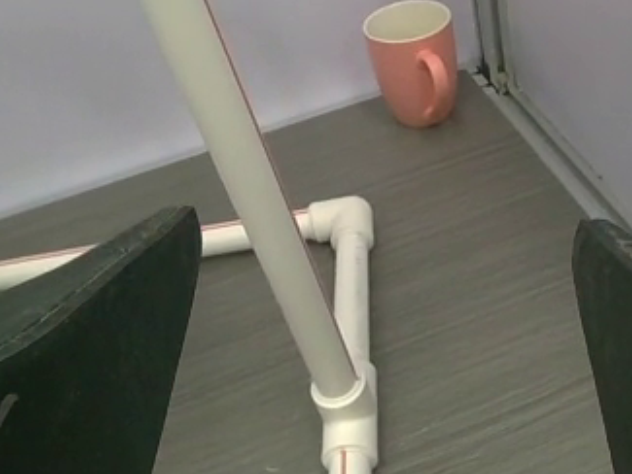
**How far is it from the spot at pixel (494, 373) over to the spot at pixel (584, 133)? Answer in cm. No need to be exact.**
28 cm

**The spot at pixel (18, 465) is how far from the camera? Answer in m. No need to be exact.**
0.09 m

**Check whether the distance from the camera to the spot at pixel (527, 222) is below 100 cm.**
yes

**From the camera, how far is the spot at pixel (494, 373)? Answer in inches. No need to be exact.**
20 in

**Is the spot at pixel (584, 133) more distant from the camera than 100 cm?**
no

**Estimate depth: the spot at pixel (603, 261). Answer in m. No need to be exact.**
0.13 m

